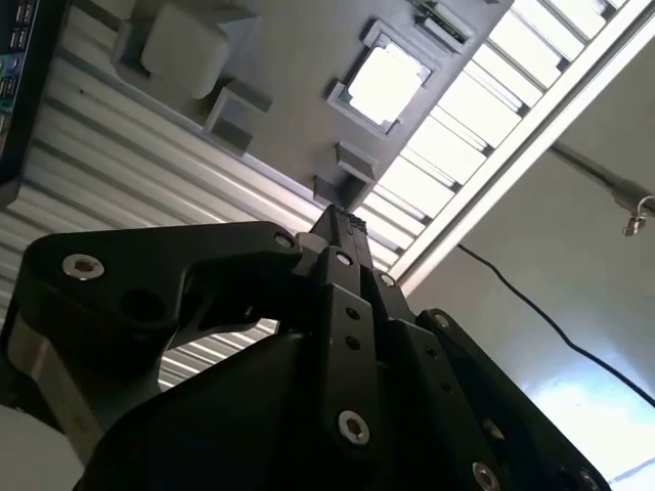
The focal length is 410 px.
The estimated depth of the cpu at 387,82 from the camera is 28.8 cm.
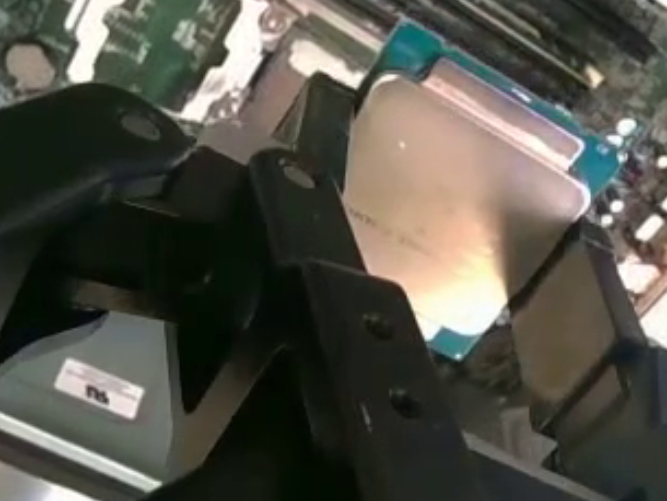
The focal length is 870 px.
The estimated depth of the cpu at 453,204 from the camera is 14.0 cm.
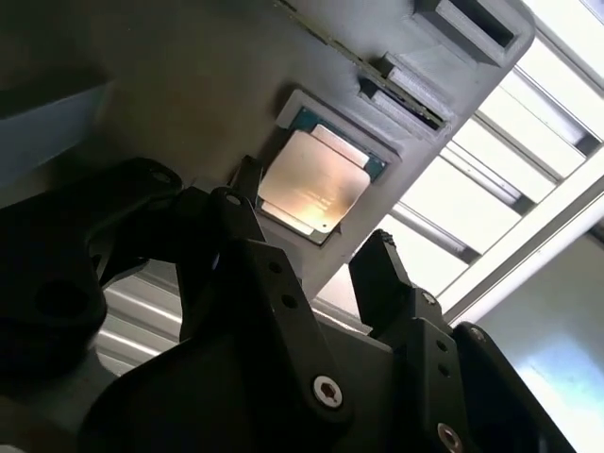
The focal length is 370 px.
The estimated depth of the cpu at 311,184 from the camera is 17.0 cm.
